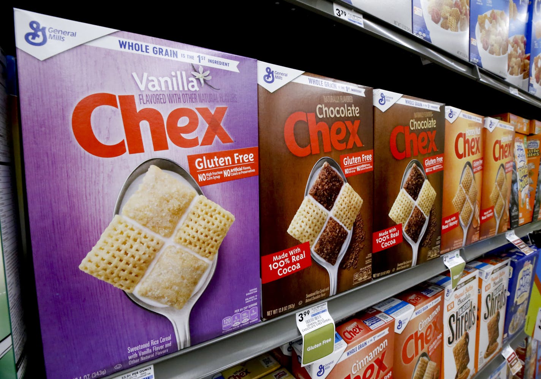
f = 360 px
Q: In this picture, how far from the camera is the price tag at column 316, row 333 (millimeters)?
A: Roughly 475 mm.
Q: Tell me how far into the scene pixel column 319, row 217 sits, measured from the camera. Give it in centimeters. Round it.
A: I'd estimate 48 cm.
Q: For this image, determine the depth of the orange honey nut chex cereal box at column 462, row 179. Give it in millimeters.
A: 729 mm.
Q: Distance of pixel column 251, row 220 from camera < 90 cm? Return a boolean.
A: true
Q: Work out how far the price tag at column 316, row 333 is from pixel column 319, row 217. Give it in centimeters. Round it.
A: Approximately 15 cm.
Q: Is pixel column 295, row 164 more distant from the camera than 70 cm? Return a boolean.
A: false
